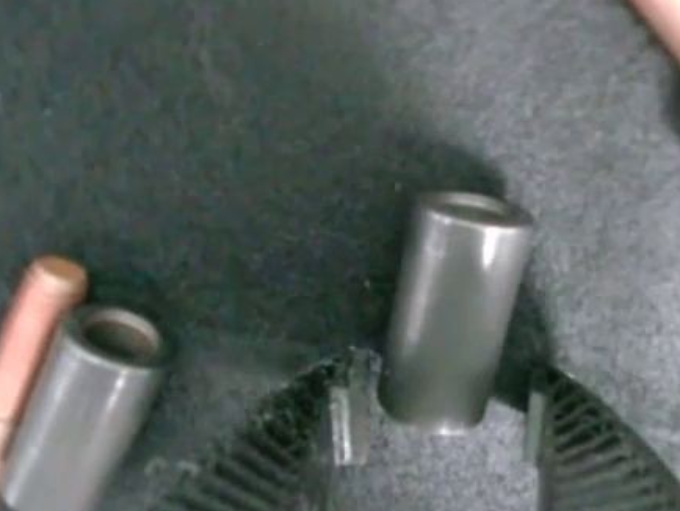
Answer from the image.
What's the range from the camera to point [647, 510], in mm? 87mm from the camera.
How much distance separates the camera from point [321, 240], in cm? Approximately 12.0cm.
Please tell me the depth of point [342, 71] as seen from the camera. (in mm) Close to 110mm.
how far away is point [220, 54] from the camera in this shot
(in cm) It's 11.2cm away.
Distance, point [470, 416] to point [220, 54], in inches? About 2.8in.
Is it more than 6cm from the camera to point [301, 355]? yes
